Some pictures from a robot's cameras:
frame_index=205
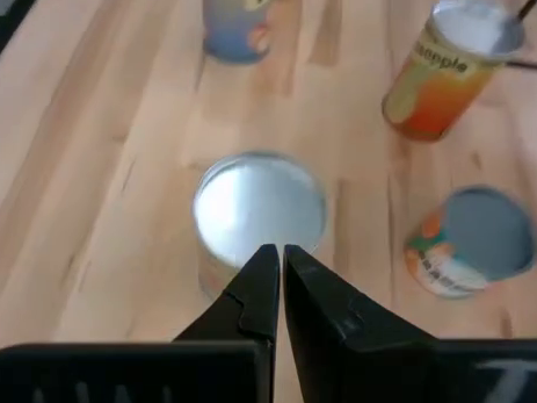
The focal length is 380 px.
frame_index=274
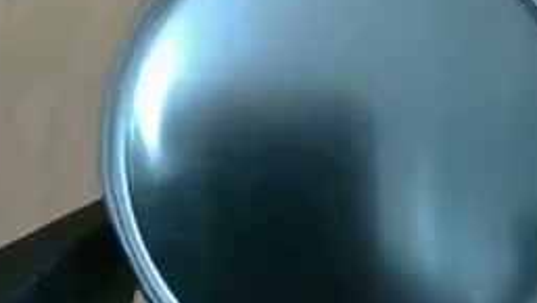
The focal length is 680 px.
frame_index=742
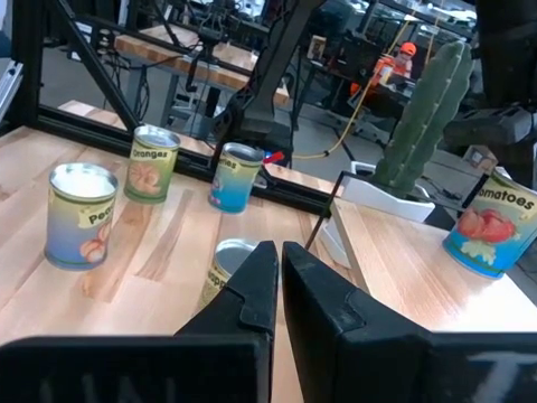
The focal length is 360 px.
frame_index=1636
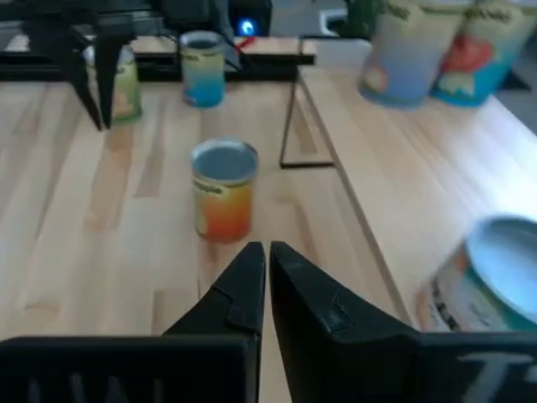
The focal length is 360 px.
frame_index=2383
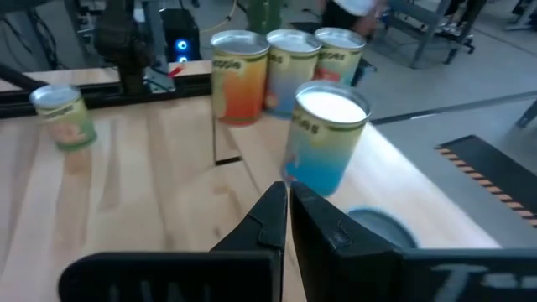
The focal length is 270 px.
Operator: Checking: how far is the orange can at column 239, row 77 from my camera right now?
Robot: approximately 12.1 inches
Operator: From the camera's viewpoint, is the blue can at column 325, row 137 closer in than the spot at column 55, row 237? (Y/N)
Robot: Y
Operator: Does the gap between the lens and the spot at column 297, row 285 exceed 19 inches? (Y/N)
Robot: N
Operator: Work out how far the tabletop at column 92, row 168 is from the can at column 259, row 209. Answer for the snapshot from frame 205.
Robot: approximately 6.8 inches
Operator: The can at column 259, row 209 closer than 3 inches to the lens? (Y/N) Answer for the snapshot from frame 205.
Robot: N
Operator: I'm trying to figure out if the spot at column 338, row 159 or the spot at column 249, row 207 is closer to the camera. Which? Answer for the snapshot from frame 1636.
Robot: the spot at column 338, row 159
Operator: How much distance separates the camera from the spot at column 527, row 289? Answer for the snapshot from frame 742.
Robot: approximately 102.2 inches
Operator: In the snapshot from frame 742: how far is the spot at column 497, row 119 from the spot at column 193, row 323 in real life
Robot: approximately 12.4 inches
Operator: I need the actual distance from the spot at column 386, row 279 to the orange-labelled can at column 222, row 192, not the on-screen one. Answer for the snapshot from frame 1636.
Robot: approximately 6.7 inches
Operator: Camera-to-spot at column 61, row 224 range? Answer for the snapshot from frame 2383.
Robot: approximately 15.1 inches
